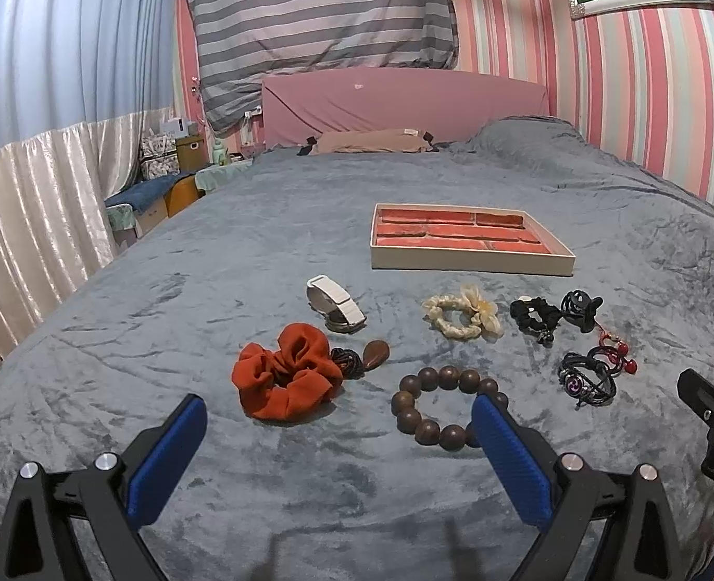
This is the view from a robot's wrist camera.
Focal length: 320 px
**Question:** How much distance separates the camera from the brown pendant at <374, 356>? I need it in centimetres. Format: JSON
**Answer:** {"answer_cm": 31.0}

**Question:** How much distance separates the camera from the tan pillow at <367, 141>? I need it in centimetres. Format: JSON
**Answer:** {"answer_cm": 177.0}

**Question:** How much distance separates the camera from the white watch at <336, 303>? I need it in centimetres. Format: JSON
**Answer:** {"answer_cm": 35.1}

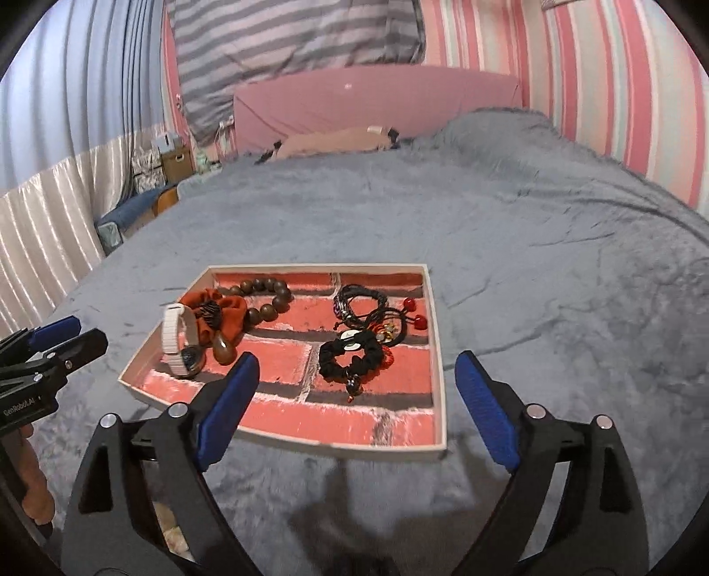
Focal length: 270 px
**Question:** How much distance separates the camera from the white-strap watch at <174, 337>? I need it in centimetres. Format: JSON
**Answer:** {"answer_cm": 24.0}

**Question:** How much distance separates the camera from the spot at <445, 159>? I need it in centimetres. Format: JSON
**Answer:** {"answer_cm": 104.4}

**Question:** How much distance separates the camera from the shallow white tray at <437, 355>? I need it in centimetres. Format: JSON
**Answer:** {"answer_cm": 23.1}

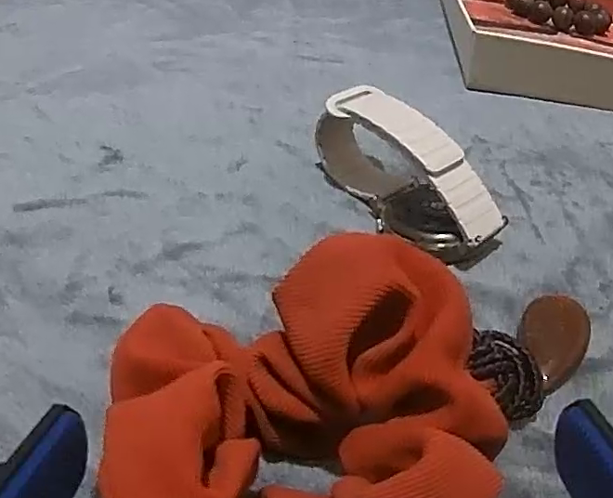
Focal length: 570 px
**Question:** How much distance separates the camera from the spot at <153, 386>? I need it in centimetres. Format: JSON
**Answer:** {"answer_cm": 11.8}

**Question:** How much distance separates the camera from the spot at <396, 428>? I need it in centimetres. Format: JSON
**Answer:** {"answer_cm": 11.1}

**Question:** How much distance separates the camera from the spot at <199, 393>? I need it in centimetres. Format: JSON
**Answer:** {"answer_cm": 10.5}

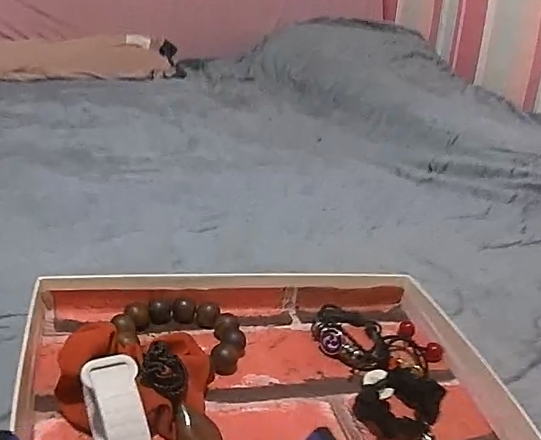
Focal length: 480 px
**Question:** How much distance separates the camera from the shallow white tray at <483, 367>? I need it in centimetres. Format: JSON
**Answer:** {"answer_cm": 33.9}

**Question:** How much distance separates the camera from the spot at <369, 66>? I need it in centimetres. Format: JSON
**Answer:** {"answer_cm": 139.5}

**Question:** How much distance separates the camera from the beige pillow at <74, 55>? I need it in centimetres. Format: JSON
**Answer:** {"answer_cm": 143.9}

